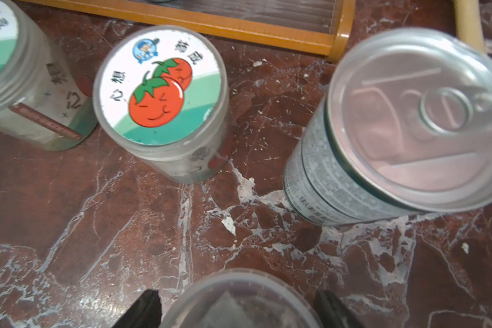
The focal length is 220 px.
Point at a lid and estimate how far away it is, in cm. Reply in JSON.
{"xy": [429, 124], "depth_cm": 9.1}
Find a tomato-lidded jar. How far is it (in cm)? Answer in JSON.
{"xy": [0, 78], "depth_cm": 14.6}
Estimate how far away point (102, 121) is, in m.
0.134
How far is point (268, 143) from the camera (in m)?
0.217
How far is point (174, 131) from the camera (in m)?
0.129
